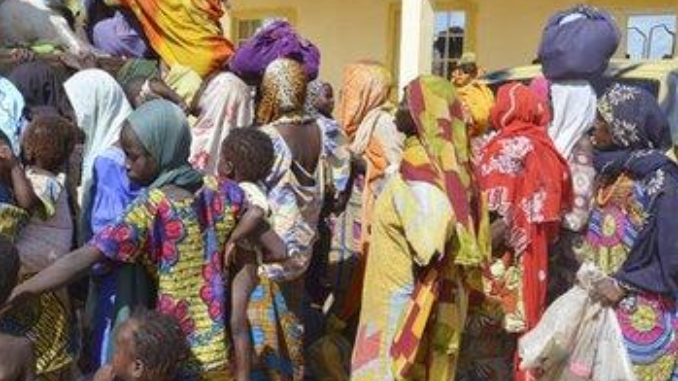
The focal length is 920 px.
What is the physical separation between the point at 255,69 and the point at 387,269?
1720mm

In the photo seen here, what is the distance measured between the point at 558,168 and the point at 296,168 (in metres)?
1.14

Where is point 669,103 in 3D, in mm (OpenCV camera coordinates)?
(2276, -599, 6585)

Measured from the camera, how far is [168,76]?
16.0 ft

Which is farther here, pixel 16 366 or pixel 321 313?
pixel 321 313

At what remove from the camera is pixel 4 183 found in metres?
2.65

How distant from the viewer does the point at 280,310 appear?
4040 millimetres

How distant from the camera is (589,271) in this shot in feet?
11.9

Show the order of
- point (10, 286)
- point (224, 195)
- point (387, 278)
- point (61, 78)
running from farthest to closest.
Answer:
point (61, 78), point (387, 278), point (224, 195), point (10, 286)

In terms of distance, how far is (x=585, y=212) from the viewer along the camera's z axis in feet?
13.7

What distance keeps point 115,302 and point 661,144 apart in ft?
7.70

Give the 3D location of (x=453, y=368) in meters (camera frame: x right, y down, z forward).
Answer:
(0.44, 0.68, 3.57)

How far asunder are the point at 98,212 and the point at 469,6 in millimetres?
10114

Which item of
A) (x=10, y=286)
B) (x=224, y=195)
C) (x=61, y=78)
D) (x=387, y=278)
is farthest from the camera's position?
(x=61, y=78)

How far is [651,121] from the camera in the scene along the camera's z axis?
385 cm

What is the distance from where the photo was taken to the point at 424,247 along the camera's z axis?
332 centimetres

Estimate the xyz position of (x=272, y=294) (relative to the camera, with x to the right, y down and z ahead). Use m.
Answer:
(-0.29, 0.45, 3.99)

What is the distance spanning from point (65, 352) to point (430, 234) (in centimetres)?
134

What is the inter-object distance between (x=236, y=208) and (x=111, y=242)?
0.49 metres

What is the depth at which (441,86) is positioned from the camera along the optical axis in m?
3.55

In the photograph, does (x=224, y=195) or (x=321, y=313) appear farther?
(x=321, y=313)

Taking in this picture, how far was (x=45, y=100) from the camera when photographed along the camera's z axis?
4.15 meters

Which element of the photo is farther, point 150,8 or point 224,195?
point 150,8
